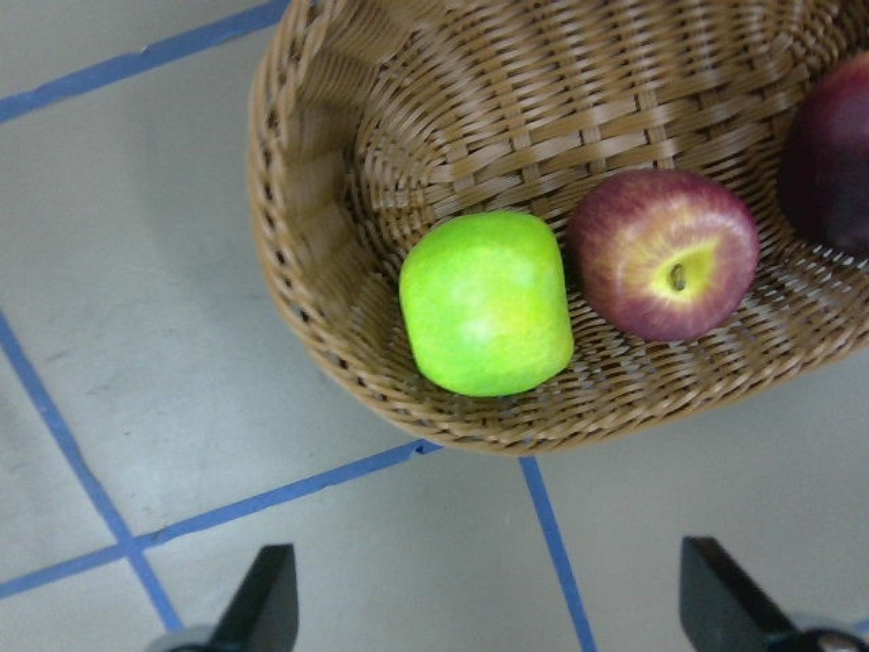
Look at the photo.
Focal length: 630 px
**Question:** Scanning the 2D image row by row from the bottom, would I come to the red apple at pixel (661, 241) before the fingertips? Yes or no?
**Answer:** No

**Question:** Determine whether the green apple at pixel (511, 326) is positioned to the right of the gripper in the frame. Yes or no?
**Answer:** Yes

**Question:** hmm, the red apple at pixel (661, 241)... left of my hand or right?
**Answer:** right

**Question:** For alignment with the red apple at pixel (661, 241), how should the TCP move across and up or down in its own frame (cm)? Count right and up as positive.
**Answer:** 8.3, 8.1

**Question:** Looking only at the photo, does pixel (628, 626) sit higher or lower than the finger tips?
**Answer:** Lower

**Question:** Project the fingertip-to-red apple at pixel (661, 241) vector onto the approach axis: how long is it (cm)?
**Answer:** 11.7

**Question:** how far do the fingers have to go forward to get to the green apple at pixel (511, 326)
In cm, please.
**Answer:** 11.1

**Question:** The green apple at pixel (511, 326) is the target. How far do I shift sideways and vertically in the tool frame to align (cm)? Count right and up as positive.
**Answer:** 1.9, 4.5

